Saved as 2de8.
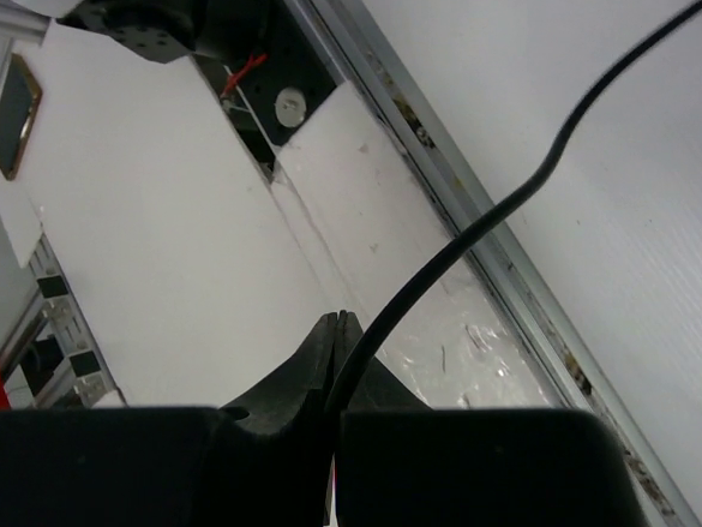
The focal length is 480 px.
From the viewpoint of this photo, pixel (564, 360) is 11 inches away.
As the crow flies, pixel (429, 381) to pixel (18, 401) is 30 inches.
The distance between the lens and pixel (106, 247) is 22 inches.
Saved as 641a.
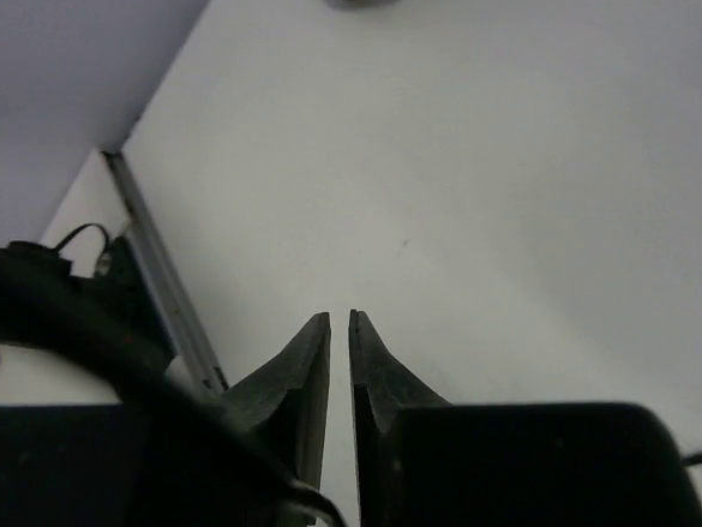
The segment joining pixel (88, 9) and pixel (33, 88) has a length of 5 inches.
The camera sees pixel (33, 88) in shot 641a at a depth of 23 inches.
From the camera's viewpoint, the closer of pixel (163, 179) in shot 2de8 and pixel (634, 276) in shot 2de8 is pixel (634, 276) in shot 2de8.
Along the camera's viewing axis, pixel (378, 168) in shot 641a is 13 inches out.
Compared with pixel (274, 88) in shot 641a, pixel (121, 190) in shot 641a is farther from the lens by 6 inches.
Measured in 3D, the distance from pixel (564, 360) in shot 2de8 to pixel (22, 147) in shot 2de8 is 28 inches.
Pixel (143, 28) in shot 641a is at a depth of 23 inches.
